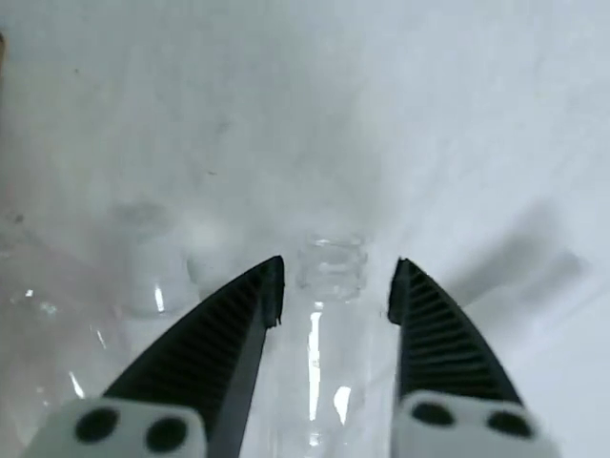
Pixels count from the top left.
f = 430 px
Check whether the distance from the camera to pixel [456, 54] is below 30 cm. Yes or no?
Yes

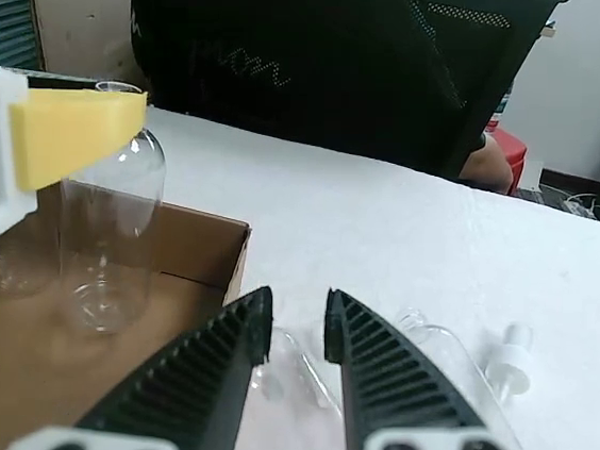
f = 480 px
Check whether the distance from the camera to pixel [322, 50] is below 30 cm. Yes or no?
No

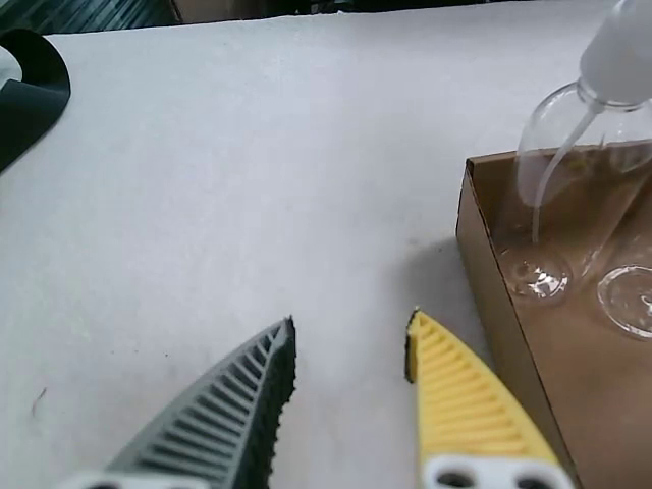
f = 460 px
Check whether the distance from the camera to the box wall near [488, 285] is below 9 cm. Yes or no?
No

